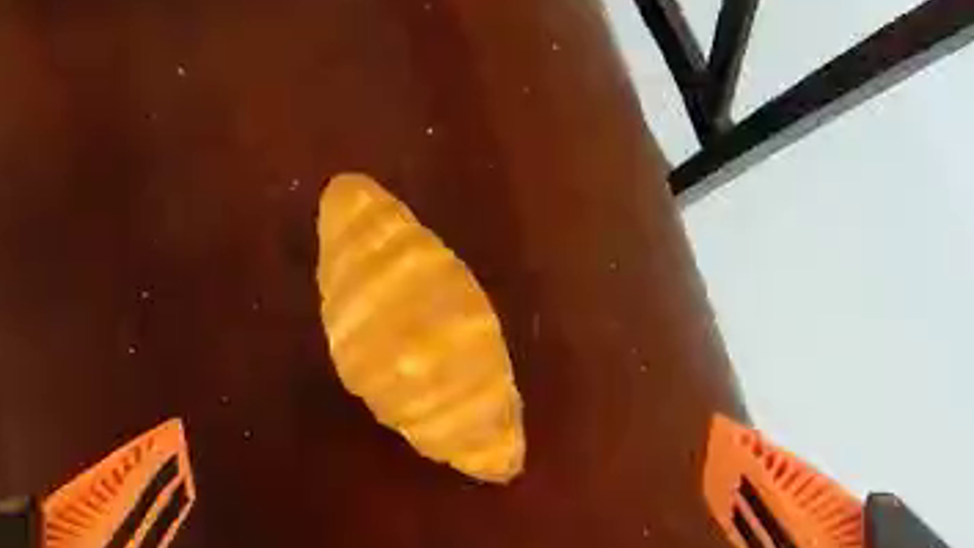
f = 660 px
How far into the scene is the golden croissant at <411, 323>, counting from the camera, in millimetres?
254
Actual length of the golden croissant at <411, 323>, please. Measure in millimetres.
119
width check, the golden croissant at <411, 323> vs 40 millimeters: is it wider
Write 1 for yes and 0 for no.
1
